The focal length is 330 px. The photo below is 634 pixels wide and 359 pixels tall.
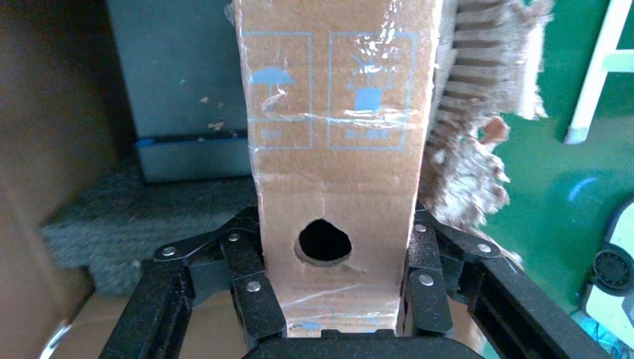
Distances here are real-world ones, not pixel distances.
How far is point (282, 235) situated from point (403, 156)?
45 millimetres

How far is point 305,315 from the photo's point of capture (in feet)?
0.393

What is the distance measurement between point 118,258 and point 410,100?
31.0 centimetres

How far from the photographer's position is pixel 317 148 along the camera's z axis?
0.094m

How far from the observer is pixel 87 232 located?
285 millimetres

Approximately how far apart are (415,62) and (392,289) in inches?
2.96

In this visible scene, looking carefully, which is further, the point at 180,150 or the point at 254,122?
the point at 180,150

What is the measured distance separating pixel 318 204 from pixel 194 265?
44 mm

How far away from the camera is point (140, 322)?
0.079 meters

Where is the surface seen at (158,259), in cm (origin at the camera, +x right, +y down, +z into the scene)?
(-5.1, 2.4, 10.3)

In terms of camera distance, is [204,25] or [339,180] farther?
[204,25]

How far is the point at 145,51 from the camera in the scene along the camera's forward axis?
301 millimetres

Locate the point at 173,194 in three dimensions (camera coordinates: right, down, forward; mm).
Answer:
(-144, 11, 320)

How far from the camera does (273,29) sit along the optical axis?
0.269 ft

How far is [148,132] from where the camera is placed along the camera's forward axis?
0.331 meters

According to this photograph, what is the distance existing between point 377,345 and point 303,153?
0.053m

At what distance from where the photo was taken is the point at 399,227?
0.105 m

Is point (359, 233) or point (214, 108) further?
point (214, 108)

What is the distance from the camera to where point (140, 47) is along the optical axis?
0.982 ft

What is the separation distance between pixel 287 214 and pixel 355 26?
0.057 metres

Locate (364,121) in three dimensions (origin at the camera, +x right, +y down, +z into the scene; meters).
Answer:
(0.013, -0.017, 0.091)
